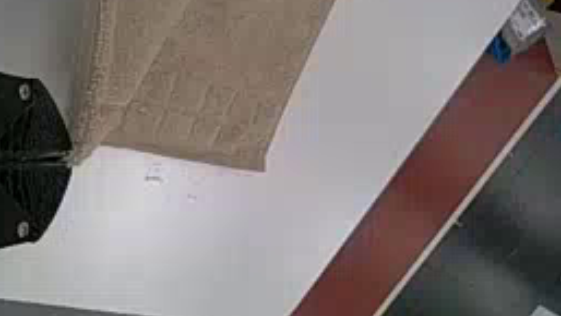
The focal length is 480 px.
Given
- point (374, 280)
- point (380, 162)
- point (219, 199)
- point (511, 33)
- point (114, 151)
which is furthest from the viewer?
point (374, 280)

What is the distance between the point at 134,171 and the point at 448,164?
2419 millimetres

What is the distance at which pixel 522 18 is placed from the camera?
202.8 centimetres

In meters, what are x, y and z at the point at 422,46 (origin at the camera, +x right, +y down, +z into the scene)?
(0.148, -0.118, 0.520)

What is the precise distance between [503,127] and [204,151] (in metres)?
2.696

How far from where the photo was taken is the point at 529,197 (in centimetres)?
367.4

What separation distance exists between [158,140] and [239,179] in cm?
10.4

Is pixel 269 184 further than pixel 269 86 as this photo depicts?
Yes

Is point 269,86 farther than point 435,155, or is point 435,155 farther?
point 435,155

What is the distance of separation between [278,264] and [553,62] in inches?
105.01

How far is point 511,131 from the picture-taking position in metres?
2.853

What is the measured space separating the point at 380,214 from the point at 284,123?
2034 mm

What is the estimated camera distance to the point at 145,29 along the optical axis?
0.277m

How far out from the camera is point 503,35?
81.88 inches

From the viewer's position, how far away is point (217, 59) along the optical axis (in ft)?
1.182

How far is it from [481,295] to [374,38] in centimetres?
425.6

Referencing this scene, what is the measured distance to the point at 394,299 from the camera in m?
3.069

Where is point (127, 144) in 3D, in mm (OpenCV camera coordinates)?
(-117, -10, 352)

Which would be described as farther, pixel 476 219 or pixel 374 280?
pixel 476 219

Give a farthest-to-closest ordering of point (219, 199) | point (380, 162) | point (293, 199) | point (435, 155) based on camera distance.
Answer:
point (435, 155) > point (380, 162) > point (293, 199) > point (219, 199)

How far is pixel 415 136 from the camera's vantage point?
60.1 centimetres

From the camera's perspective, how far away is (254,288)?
552 millimetres

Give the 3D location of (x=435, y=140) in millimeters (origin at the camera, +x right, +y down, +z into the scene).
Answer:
(733, -84, 2363)
